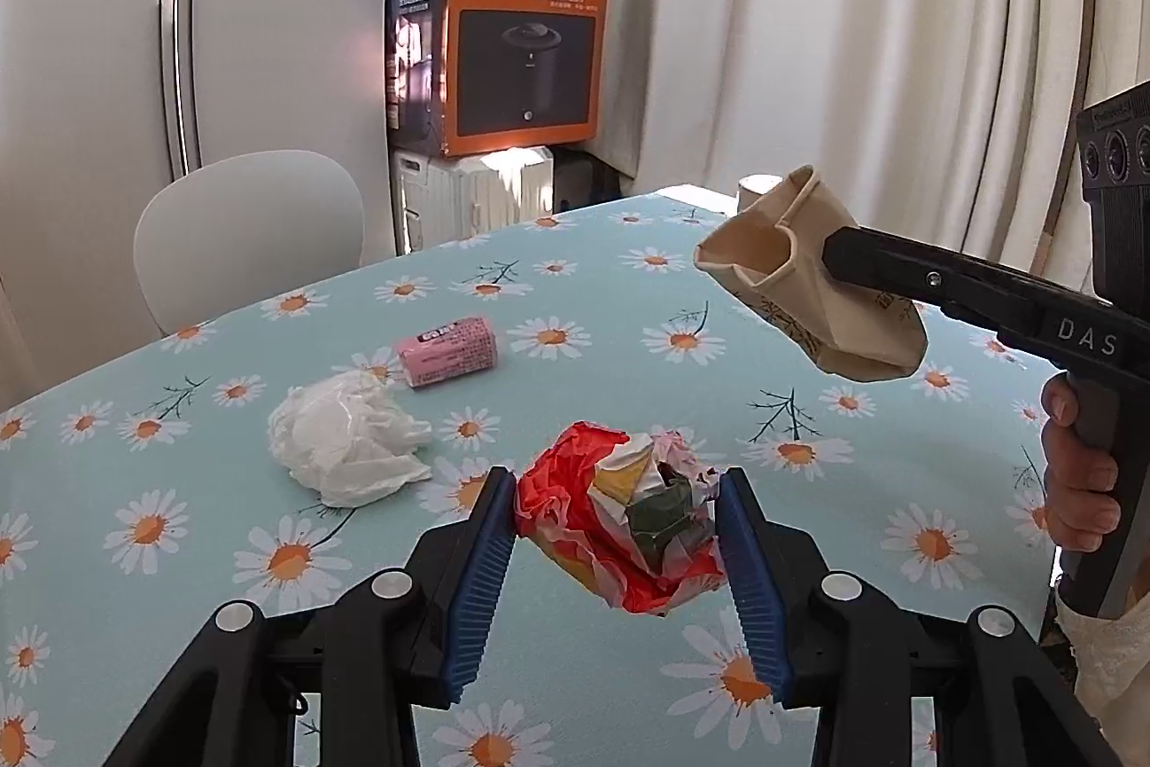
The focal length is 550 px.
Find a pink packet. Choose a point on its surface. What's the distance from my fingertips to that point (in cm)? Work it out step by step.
Where the fingertips would meet: pixel (612, 489), depth ≈ 13.1 cm
Pink packet: pixel (464, 347), depth ≈ 34.3 cm
Forward = object depth - fingertip depth = 34.3 - 13.1 = 21.2 cm
Right of the fingertips ≈ -9.5 cm
Down from the fingertips ≈ -3.4 cm
Distance = √(forward² + right² + down²) = √(21.2² + (-9.5)² + (-3.4)²) = 23.5 cm
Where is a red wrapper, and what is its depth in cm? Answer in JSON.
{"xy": [558, 514], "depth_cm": 11.2}
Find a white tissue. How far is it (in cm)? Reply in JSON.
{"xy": [341, 434], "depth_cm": 24.2}
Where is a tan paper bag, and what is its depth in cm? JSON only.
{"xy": [765, 254], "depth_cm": 19.2}
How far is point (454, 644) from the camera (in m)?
0.071
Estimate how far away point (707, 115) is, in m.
1.126
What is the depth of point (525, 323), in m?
0.425
